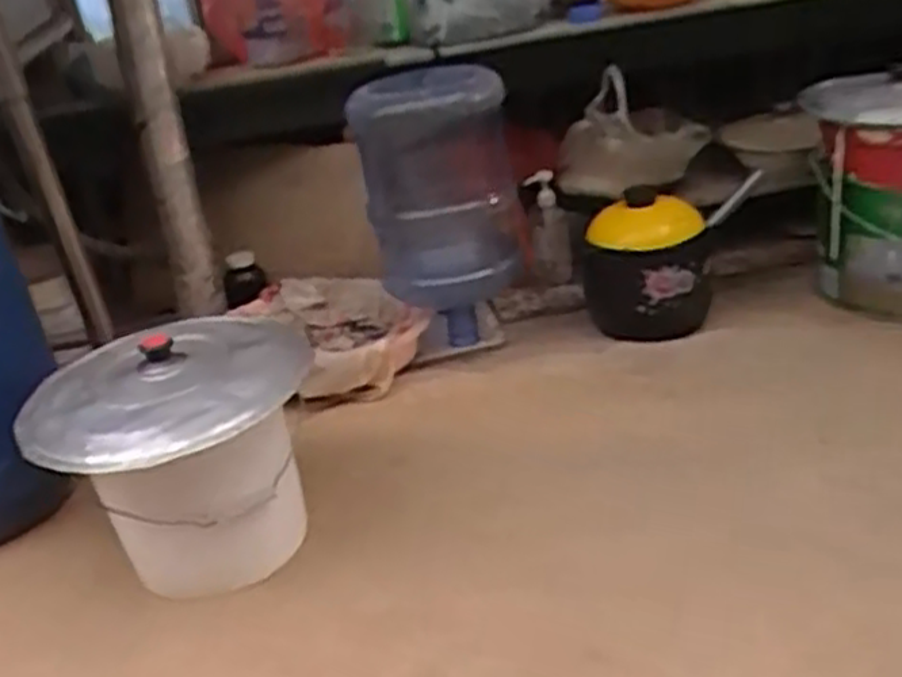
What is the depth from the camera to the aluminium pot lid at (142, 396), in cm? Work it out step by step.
Opposite edges: (15, 440), (309, 343)
True size parallel to the image plane ≈ 37.9 cm
Apparent size = √((309 - 15)² + (440 - 343)²) = 310 px
Focal length ≈ 910 px
Depth = focal length · true size / apparent size = 910 · 37.9 / 310 = 111.3 cm
